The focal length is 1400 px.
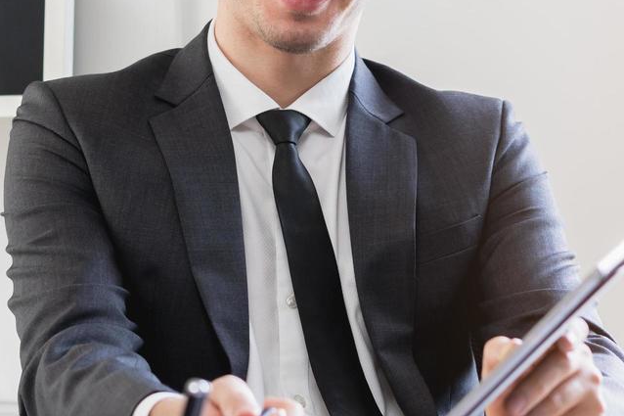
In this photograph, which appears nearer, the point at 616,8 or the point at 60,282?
the point at 60,282

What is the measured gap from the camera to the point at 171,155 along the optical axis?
1.68 m

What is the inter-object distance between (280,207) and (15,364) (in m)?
0.91

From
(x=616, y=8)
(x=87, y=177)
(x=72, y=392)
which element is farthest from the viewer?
(x=616, y=8)

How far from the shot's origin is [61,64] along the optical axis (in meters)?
2.16

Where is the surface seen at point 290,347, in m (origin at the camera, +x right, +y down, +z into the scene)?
(-0.03, 0.17, 1.68)

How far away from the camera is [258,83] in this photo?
5.84 ft

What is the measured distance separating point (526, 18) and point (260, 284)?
720mm

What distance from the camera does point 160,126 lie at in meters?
1.71

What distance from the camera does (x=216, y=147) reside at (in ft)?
5.57

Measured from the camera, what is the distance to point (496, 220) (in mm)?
1769

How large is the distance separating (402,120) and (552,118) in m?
0.43

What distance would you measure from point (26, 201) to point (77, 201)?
60 mm

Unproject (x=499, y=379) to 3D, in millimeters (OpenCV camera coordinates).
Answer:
(131, 120, 990)

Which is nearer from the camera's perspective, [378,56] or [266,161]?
[266,161]

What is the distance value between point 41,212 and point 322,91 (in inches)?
15.3

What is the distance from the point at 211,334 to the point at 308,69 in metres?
0.37

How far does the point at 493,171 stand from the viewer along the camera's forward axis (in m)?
1.80

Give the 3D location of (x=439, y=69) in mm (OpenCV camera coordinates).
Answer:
(200, -216, 2207)

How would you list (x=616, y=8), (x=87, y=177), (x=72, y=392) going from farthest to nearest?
(x=616, y=8)
(x=87, y=177)
(x=72, y=392)

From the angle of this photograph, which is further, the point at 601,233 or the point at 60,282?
the point at 601,233

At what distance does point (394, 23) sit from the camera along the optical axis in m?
2.22

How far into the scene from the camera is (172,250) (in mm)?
1653
